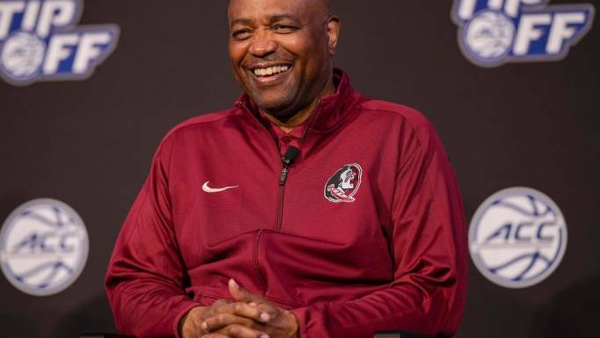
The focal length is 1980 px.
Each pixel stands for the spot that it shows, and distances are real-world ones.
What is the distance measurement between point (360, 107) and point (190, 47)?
2407mm

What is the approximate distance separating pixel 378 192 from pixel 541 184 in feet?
6.49

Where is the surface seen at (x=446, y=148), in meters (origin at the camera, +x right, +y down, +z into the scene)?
(0.52, -0.07, 7.10)

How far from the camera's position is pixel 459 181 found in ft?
23.2

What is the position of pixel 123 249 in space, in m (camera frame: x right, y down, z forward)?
(-0.48, 0.22, 5.33)

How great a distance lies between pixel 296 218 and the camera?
5000mm

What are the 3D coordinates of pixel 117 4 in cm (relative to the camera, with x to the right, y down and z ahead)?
(-73, -65, 791)

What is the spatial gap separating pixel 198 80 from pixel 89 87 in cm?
49

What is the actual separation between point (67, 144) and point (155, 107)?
42cm

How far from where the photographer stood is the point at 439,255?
479 cm

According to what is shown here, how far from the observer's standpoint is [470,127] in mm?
7074

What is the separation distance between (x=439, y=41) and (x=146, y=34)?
4.19 ft

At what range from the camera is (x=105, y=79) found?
25.8 ft

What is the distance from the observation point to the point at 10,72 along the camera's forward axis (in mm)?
8010

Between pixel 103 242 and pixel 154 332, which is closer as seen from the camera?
pixel 154 332

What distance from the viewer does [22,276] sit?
777 centimetres

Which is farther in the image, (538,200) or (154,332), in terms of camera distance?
(538,200)

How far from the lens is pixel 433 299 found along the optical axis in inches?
185

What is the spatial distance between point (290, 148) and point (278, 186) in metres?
0.12

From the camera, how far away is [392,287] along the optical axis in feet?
15.6

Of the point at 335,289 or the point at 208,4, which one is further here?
the point at 208,4
